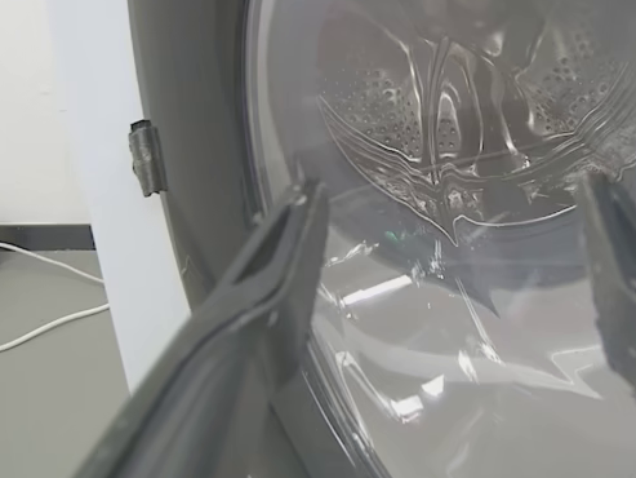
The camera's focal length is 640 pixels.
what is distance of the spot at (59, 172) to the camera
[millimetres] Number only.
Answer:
1174
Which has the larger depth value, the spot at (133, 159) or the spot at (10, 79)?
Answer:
spot at (10, 79)
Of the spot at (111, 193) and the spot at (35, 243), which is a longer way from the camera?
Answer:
spot at (35, 243)
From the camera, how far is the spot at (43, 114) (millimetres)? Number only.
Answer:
1116
